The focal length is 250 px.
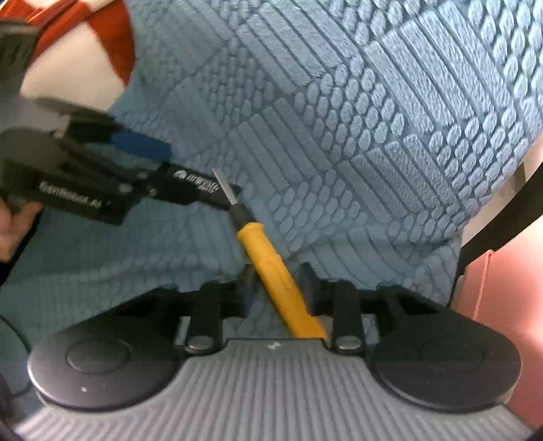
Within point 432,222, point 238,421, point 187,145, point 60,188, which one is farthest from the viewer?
point 187,145

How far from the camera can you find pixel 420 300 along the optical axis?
73mm

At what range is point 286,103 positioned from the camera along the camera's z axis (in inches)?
7.15

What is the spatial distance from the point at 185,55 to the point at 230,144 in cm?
9.7

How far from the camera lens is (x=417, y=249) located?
0.166 metres

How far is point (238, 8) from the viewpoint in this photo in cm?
14.0

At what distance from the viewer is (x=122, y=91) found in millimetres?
213

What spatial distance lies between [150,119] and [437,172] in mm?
260

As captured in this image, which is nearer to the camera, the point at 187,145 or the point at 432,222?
the point at 432,222

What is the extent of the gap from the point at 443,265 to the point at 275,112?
0.177m

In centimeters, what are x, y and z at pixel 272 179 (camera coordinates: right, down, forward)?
(-0.3, -2.6, 20.3)

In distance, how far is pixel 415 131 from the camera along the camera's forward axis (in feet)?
0.469

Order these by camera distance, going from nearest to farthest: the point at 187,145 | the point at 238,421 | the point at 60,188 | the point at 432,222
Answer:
the point at 238,421 → the point at 60,188 → the point at 432,222 → the point at 187,145

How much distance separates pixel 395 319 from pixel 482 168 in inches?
5.37

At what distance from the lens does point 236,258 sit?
169 mm

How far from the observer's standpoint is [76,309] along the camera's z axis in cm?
14.2

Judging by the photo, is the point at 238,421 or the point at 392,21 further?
the point at 392,21

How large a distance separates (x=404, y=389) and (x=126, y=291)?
17.7cm

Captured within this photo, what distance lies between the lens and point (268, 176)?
204mm

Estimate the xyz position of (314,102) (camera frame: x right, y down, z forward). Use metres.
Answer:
(0.028, -0.079, 0.171)

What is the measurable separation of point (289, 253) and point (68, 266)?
18.9 centimetres

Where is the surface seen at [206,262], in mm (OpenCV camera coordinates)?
(-47, 35, 166)

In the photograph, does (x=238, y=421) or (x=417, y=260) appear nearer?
(x=238, y=421)
